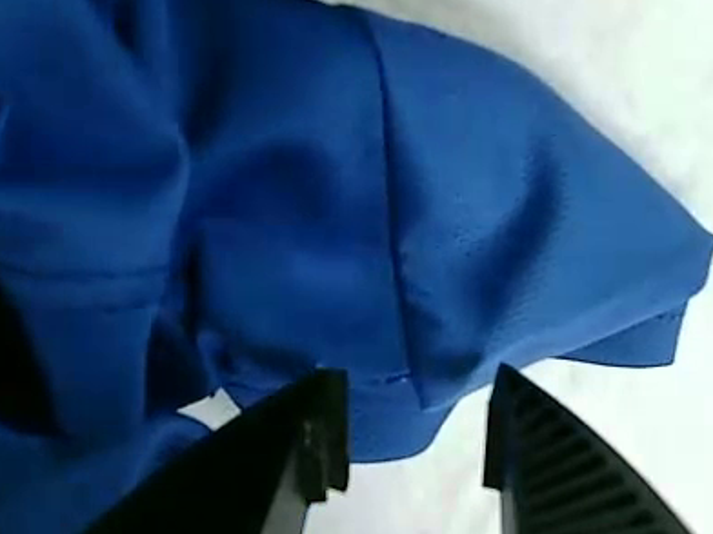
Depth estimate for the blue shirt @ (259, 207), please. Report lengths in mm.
124 mm
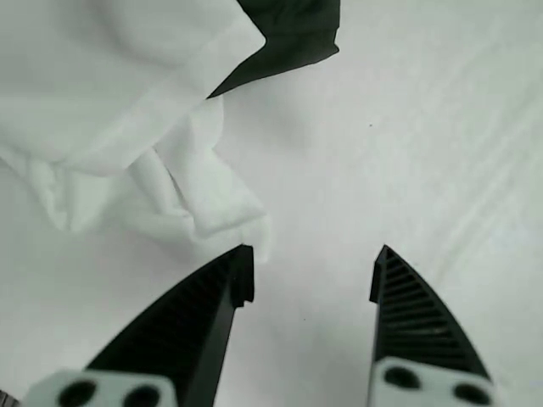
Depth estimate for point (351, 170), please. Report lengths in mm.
173 mm
